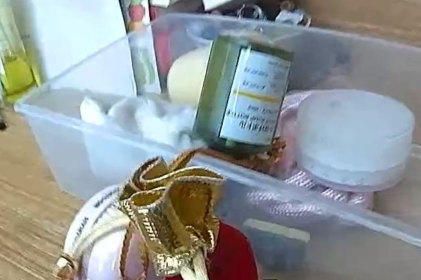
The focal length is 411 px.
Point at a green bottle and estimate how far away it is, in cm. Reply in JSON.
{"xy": [245, 93], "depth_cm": 18.7}
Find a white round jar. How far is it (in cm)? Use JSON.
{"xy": [354, 137], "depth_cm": 20.1}
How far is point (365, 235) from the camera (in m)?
0.138
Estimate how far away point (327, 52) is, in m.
0.268
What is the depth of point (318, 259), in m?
0.164
